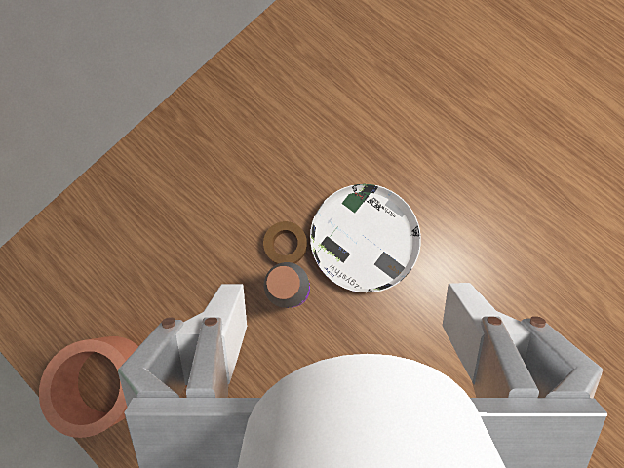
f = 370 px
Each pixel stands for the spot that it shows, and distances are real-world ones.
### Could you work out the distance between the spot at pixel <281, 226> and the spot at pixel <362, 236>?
10.4 cm

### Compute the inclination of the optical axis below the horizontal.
79°

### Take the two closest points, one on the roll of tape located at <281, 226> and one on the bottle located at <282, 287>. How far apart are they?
0.6 cm

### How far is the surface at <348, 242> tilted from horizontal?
0°

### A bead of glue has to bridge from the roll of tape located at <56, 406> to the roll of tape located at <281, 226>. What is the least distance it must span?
19.2 cm

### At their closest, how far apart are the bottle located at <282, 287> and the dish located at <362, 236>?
2.0 cm

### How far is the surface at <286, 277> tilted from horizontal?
0°

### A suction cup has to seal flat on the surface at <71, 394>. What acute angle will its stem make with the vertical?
90°

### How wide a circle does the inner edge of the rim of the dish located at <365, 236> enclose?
13.5 cm

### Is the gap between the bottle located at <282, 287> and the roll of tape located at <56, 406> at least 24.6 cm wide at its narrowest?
No

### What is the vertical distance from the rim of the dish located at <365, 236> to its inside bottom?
1.7 cm

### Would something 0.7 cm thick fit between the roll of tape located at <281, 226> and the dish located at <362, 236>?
No

